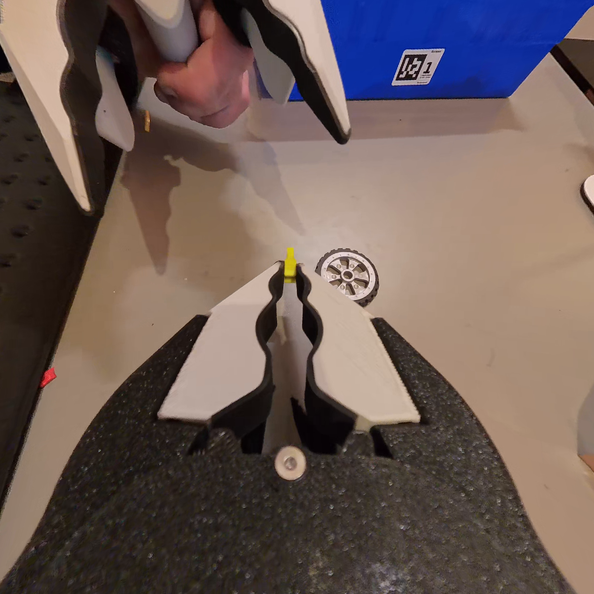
Question: How far does the camera sit from pixel 433,334?
Answer: roughly 180 mm

Question: closer to camera: pixel 352,408 or pixel 495,74?
Answer: pixel 352,408

Question: Distance of pixel 405,25 from the lens?
Answer: roughly 222 mm

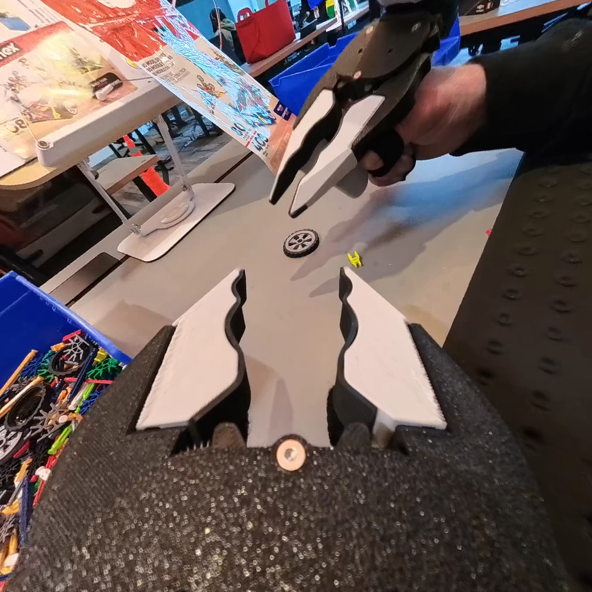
Question: How far does the camera sit from pixel 91,378?
Answer: roughly 252 mm

Question: closer to camera: pixel 589,472 or pixel 285,400?
Answer: pixel 589,472

Question: Distance of pixel 437,21 from the lens?
Answer: roughly 168 mm

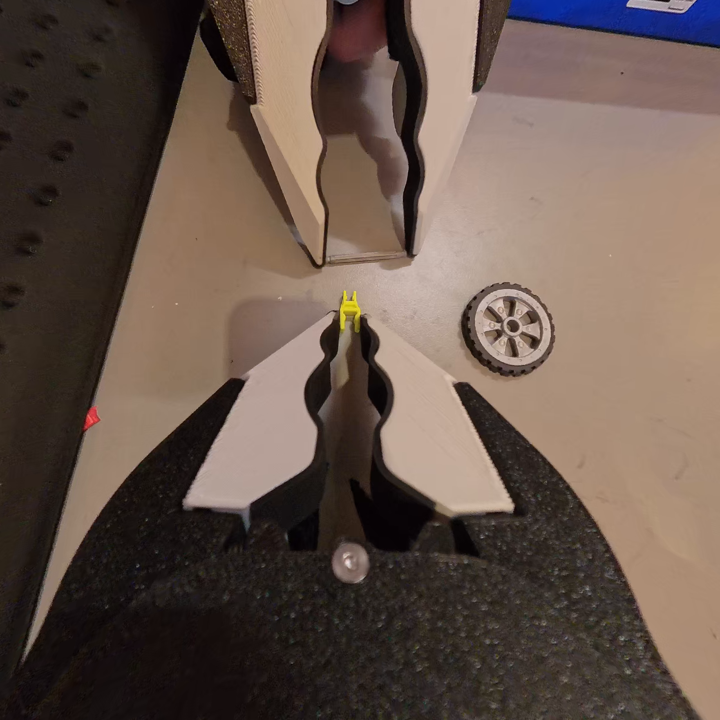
Question: How far does the camera sit from pixel 22,35?
Answer: roughly 138 mm

Question: closer to camera: pixel 66,445 or pixel 286,34?
Answer: pixel 286,34

Question: Distance of pixel 76,488 from the lens?
Answer: roughly 127 mm

